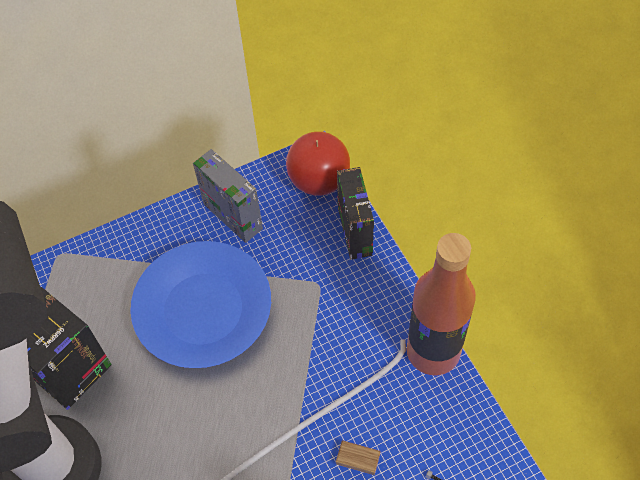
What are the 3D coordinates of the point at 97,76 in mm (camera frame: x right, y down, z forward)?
(-334, -245, 1346)

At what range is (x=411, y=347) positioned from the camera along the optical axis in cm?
96.0

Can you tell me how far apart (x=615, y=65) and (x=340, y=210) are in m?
1.153

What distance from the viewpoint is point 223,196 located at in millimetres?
1017

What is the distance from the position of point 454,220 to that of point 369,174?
20.1cm

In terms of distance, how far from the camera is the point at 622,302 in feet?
5.524

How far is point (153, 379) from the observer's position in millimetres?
988

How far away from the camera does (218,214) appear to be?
1080 mm

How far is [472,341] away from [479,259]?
174 mm

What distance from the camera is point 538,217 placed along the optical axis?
1782 millimetres

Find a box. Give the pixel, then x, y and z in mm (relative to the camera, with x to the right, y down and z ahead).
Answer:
[65,354], at (-256, 115, 902)

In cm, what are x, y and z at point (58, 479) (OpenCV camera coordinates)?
(-26.0, 23.8, 89.2)

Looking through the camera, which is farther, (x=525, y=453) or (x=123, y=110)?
(x=123, y=110)

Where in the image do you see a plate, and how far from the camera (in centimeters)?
(200,304), 102.8 centimeters

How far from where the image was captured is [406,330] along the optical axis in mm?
1009

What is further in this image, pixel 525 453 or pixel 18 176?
pixel 18 176

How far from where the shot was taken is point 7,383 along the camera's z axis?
0.696 m

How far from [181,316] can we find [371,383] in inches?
9.01

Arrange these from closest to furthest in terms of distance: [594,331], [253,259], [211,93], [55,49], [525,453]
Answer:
1. [525,453]
2. [253,259]
3. [55,49]
4. [211,93]
5. [594,331]
